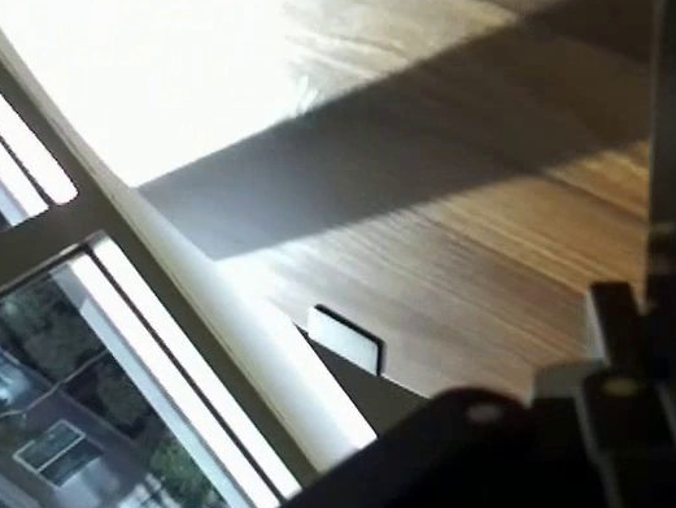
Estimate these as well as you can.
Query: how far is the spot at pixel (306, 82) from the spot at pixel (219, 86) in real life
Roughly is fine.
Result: Around 7 cm.
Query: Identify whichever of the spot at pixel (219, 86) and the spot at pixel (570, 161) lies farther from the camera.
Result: The spot at pixel (219, 86).
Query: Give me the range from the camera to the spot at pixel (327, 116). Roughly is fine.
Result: Around 48 cm.
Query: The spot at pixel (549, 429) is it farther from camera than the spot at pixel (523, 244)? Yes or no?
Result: No.
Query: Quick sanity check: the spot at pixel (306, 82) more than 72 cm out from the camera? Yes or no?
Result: No.
